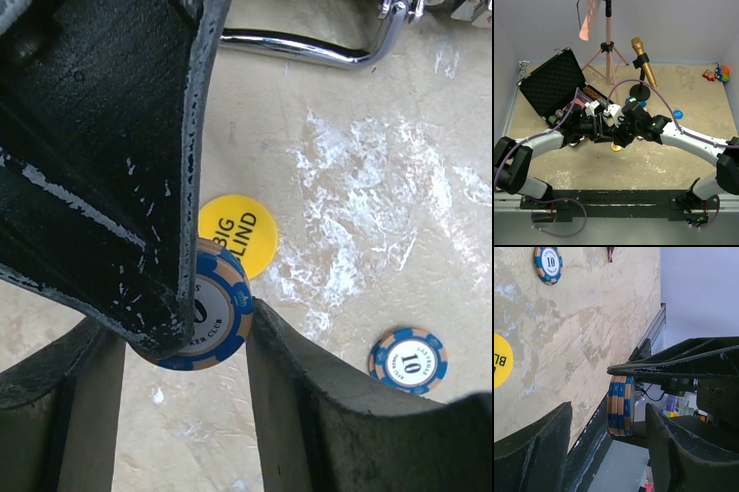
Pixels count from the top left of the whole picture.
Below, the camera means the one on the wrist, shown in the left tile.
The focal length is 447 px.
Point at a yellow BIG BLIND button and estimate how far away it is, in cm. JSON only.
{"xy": [239, 234], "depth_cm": 25.4}
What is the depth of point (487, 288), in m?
0.248
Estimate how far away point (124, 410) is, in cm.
3.6
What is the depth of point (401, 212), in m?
0.248
